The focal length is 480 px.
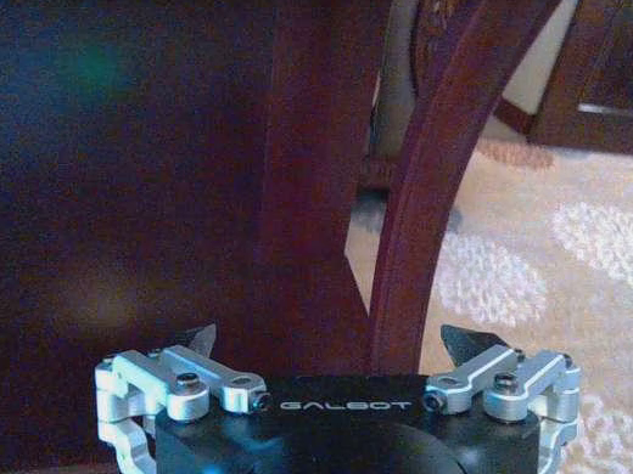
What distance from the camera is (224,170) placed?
32.96 inches

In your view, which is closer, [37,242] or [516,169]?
[37,242]

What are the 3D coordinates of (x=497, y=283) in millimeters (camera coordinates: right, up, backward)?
(429, -111, -1139)

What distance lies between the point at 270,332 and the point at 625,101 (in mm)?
1747

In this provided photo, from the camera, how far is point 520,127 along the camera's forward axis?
2.00m

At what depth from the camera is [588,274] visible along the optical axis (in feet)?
4.00

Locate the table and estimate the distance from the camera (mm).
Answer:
[432,173], 508 mm

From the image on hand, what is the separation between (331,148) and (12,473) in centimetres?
68.3

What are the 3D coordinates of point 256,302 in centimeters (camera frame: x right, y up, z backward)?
(-11.2, -12.1, -88.8)

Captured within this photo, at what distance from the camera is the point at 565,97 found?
1.83m

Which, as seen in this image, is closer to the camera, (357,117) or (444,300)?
(357,117)

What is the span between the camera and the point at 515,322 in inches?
40.90

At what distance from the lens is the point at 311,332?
0.85 meters

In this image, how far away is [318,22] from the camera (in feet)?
2.48

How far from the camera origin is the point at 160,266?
0.84 m

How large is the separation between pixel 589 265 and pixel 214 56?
1081mm

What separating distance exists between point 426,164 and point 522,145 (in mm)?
1599

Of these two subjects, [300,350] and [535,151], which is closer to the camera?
[300,350]
